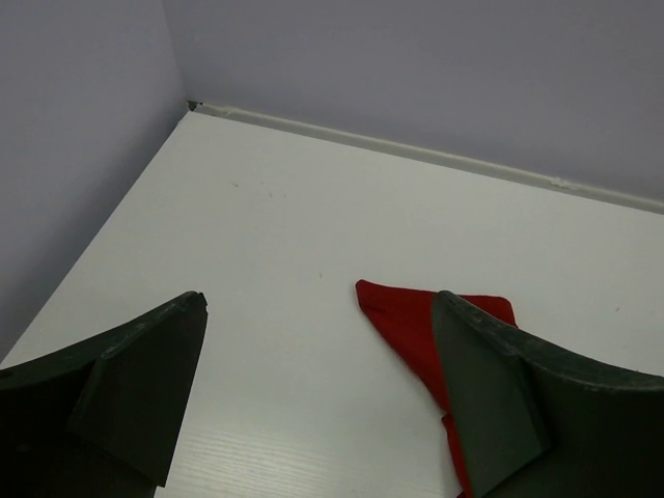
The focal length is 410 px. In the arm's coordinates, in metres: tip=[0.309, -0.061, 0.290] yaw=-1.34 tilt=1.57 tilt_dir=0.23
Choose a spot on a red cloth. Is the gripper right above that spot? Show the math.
Red cloth: at (399, 311)
Where the gripper would land: (297, 465)
Offset right in the image ≈ 0.107 m
Offset up in the image ≈ 0.158 m
Image right, in the arm's axes = (cos(yaw), sin(yaw)) = (cos(-1.34), sin(-1.34)) = (0.229, -0.973)
Image up, in the arm's axes = (-sin(yaw), cos(yaw)) = (0.973, 0.229)
Move = offset right · image right + offset up · image up = 0.107 · (0.229, -0.973) + 0.158 · (0.973, 0.229) = (0.178, -0.068) m
Goal = tip + move = (0.309, -0.061) + (0.178, -0.068) = (0.487, -0.129) m
Length of the move = √(0.178² + (-0.068)²) = 0.191 m
Lined up (within 0.02 m)? 0.191 ≥ 0.02, so no
